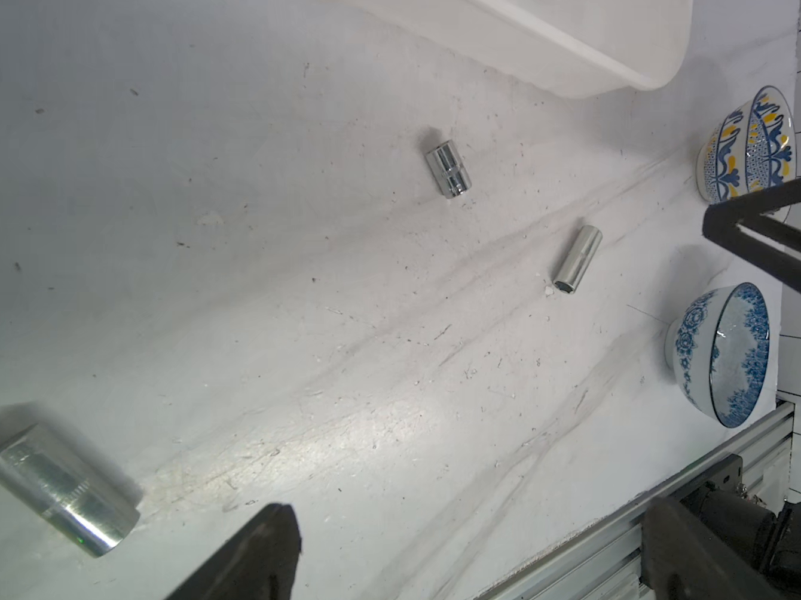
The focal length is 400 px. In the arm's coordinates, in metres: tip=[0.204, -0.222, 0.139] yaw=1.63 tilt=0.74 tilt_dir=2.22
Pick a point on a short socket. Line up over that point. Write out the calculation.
Short socket: pixel (448, 170)
Going straight down, the gripper lands at: (297, 381)
Gap right in the image ~ 0.083 m
Gap up in the image ~ 0.100 m
Image right, in the arm's axes = (cos(yaw), sin(yaw)) = (cos(1.63), sin(1.63)) = (-0.059, 0.998)
Image up, in the arm's axes = (-sin(yaw), cos(yaw)) = (-0.998, -0.059)
Move = gap right * image right + gap up * image up = 0.083 * (-0.059, 0.998) + 0.100 * (-0.998, -0.059) = (-0.105, 0.077) m
Target = tip + move = (0.204, -0.222) + (-0.105, 0.077) = (0.099, -0.145) m
Length of the move = sqrt((-0.105)**2 + 0.077**2) = 0.130 m
Lined up already (within 0.02 m)? 0.130 >= 0.02, so no
